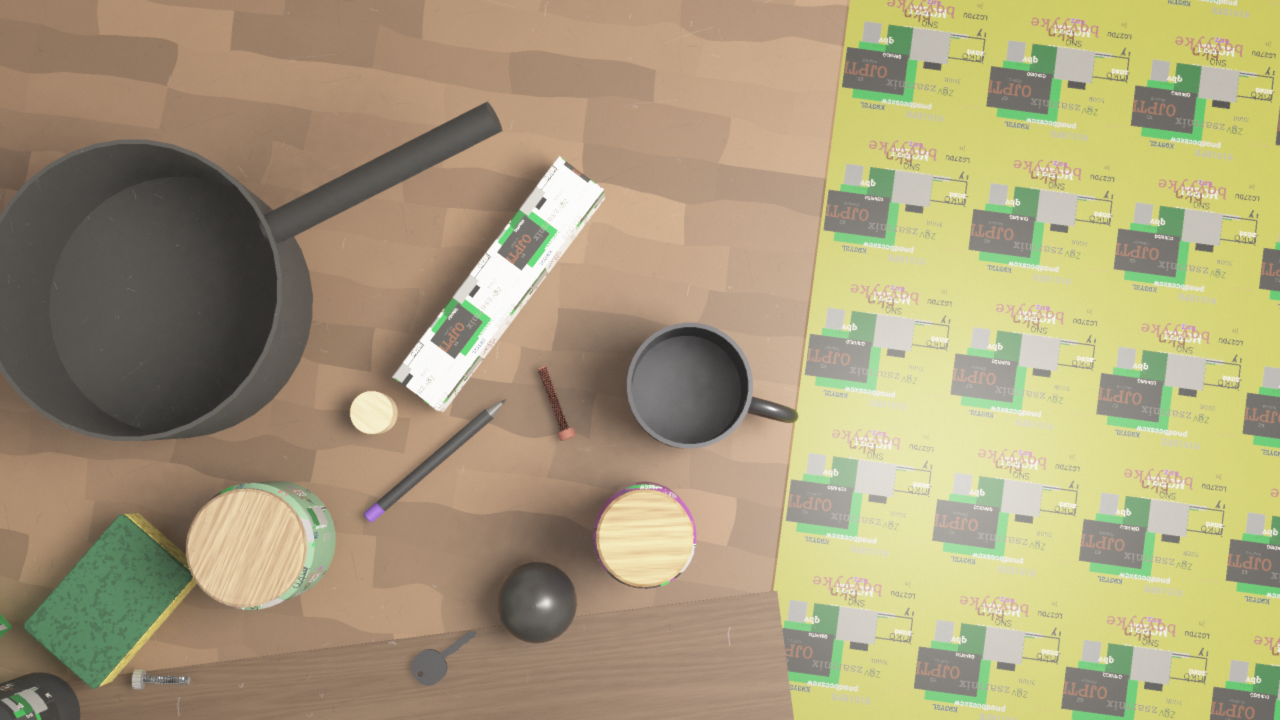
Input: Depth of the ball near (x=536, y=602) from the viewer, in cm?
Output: Around 110.8 centimetres.
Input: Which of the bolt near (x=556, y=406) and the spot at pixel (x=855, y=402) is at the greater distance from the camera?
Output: The spot at pixel (x=855, y=402).
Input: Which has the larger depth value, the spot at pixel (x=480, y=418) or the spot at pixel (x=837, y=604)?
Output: It's the spot at pixel (x=837, y=604).
